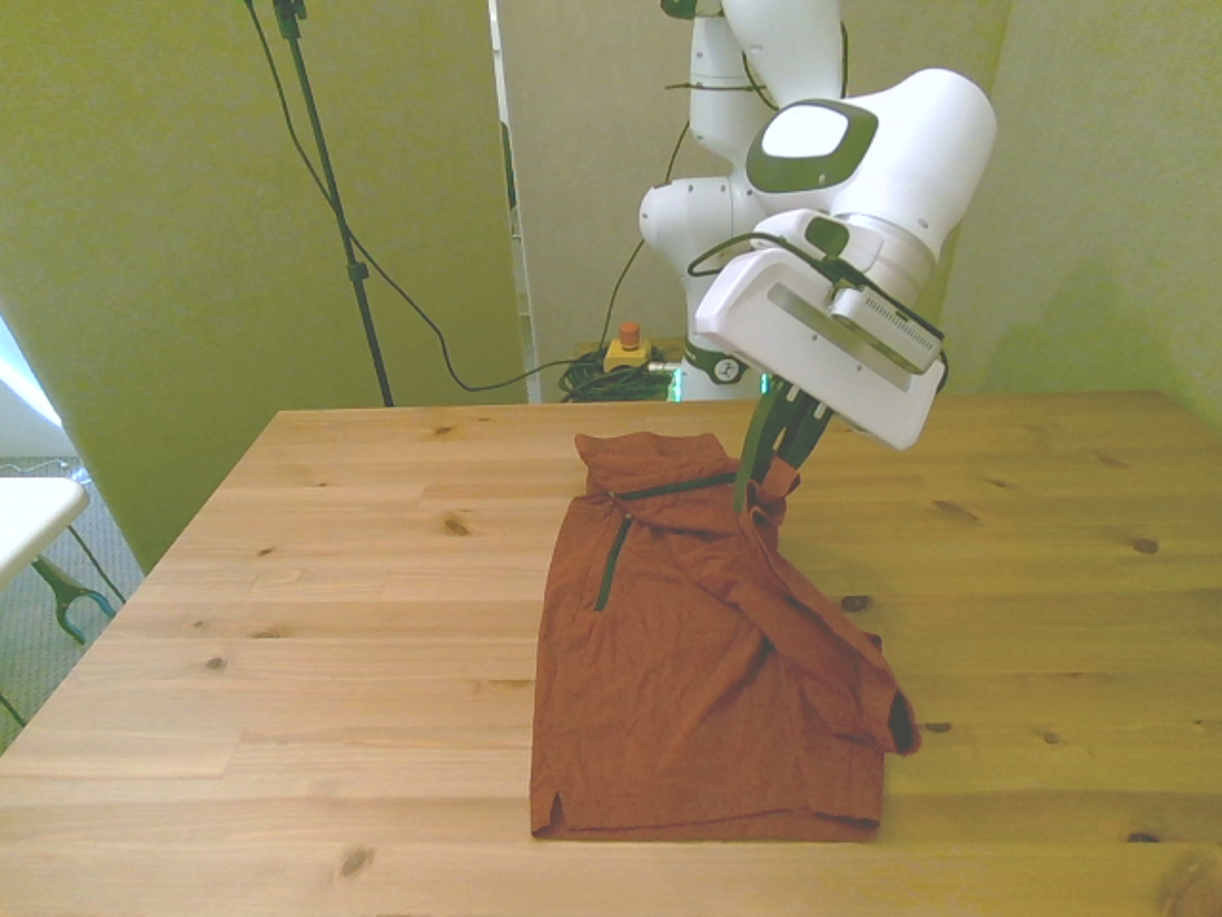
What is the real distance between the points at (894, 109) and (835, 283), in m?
0.134
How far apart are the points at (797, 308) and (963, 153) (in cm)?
15.4
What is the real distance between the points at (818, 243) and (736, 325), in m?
0.077
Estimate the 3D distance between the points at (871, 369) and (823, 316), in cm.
5.6
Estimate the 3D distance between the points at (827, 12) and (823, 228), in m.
0.301
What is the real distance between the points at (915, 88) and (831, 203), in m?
0.094
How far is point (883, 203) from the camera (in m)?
0.518
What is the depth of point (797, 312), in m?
0.526
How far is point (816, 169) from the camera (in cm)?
54.5
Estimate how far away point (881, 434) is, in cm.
56.3
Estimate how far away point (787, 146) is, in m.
0.562
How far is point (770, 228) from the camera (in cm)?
51.8
